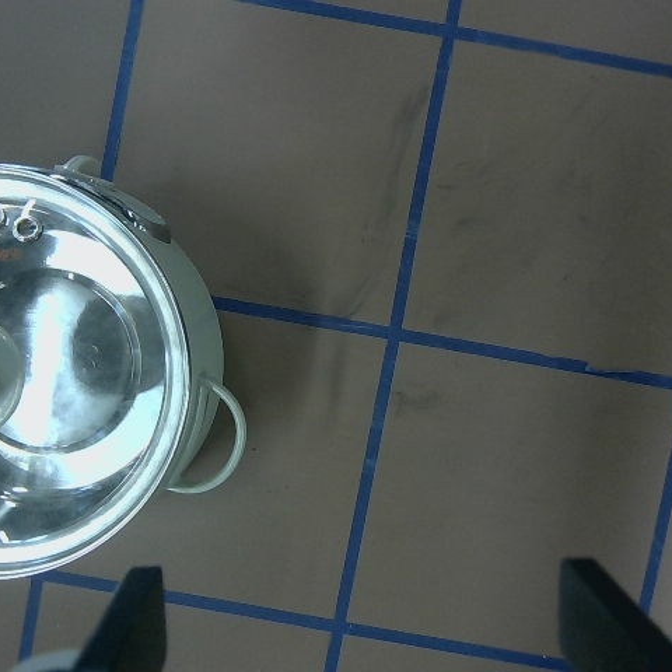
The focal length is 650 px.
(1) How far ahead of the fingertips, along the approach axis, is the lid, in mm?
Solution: 195 mm
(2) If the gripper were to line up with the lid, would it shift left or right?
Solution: Left
